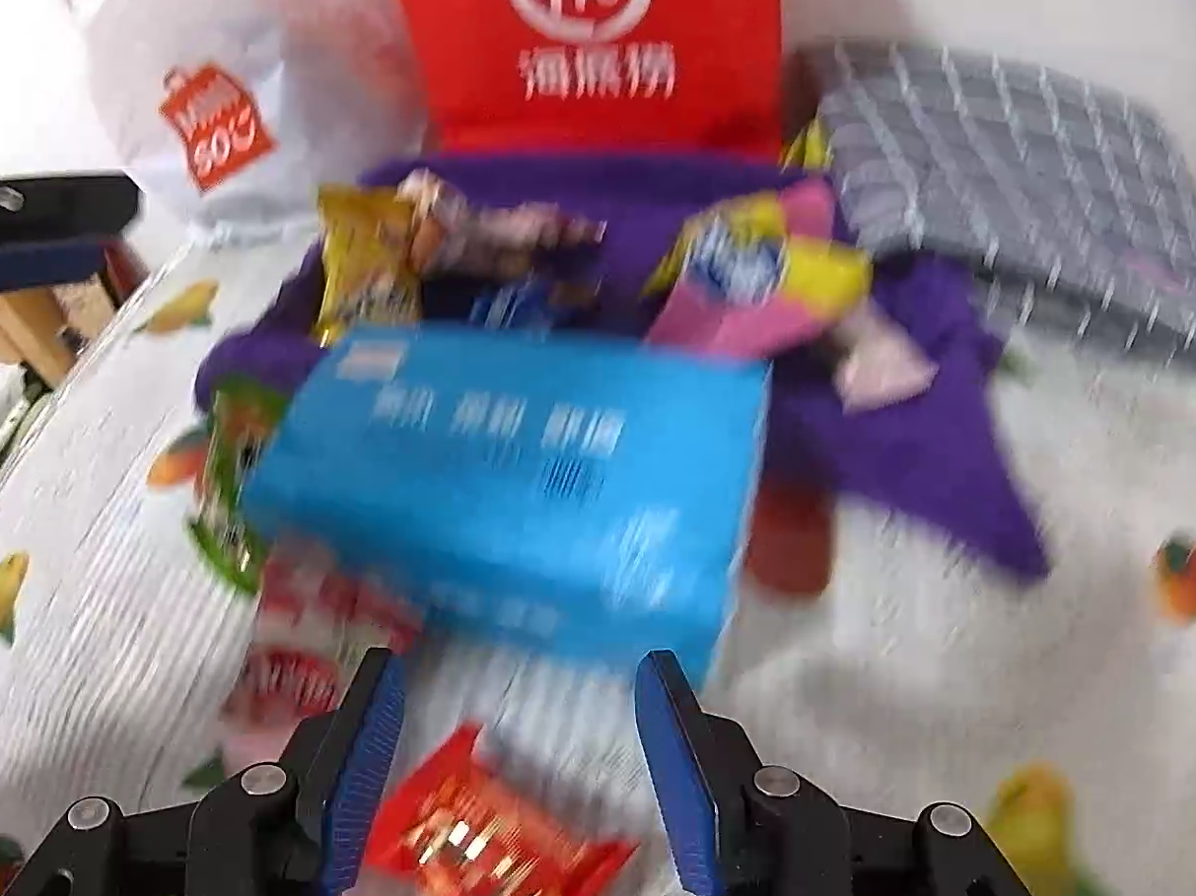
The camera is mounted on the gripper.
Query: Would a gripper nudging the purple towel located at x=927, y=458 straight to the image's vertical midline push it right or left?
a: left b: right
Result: a
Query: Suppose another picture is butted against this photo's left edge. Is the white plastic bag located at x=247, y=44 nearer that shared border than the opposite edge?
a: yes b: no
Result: a
